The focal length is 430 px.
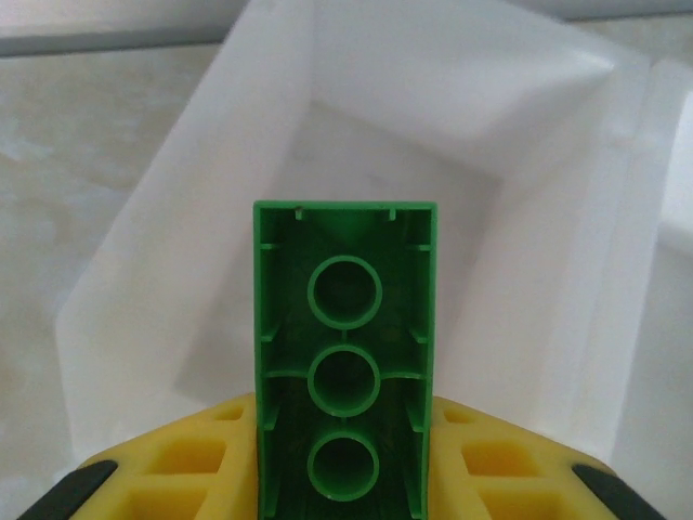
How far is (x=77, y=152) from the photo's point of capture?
0.628ft

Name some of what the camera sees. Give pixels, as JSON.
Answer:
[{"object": "green brick", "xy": [347, 358]}]

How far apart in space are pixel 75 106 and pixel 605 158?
21.8 cm

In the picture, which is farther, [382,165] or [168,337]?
[382,165]

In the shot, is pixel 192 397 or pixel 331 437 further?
pixel 192 397

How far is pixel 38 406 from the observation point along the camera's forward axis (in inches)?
6.43

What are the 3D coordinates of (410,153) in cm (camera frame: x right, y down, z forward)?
(3.4, -5.2, 20.2)

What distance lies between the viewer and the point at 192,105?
0.115 m

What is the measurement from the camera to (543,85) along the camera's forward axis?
0.475 feet

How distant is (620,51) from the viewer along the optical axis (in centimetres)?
13.2

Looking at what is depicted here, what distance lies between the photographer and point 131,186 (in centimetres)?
18.9

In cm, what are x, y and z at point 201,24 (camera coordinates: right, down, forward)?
(-6.9, -12.0, 21.2)

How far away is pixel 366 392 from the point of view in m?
0.081

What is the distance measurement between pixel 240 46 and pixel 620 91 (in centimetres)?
11.4

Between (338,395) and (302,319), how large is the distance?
0.017m

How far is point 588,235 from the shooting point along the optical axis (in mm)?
113

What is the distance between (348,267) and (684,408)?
186 millimetres

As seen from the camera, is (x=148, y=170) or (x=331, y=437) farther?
(x=148, y=170)
